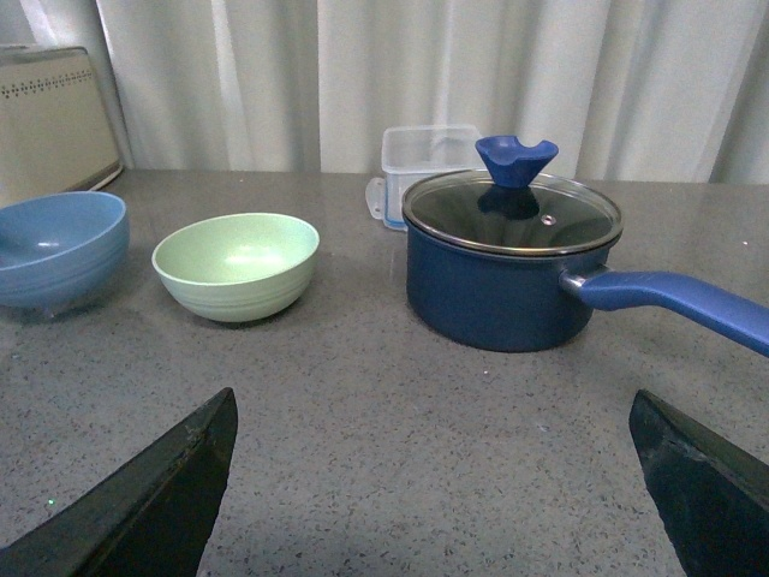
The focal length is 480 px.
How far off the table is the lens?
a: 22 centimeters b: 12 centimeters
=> a
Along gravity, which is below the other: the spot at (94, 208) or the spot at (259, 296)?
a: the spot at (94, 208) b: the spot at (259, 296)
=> b
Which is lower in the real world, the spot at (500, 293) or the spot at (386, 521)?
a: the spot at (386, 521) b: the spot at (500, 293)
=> a
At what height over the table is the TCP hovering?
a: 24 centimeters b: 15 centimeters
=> b
